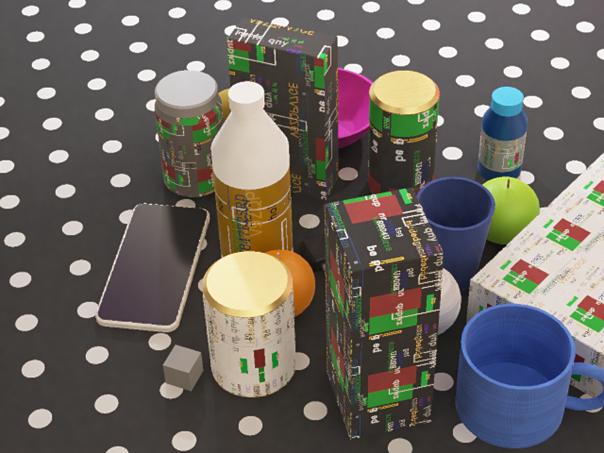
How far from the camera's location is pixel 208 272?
101.1 centimetres

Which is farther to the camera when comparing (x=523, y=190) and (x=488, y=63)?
(x=488, y=63)

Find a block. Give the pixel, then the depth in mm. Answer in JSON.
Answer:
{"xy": [183, 367], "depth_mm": 1047}

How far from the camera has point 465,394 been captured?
1002 millimetres

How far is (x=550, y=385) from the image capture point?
3.151ft

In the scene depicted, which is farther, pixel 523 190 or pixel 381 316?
pixel 523 190

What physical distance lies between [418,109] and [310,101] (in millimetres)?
101

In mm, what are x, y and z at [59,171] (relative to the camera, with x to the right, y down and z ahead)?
(-251, -57, 1273)

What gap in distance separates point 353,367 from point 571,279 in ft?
0.76

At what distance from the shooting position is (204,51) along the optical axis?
1.42 metres

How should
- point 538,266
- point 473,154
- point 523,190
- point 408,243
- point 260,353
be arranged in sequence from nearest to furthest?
point 408,243 → point 260,353 → point 538,266 → point 523,190 → point 473,154

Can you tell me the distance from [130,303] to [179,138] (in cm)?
16.9

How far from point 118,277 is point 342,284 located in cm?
30.2

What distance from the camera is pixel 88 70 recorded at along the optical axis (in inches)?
55.07

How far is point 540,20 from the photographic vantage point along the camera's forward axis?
4.755 feet

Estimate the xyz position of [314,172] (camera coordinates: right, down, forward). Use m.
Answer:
(0.013, -0.053, 1.211)

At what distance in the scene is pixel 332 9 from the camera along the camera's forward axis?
1475mm

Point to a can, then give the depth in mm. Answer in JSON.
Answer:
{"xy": [402, 131], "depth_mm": 1154}

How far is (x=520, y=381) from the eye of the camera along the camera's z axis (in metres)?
1.05
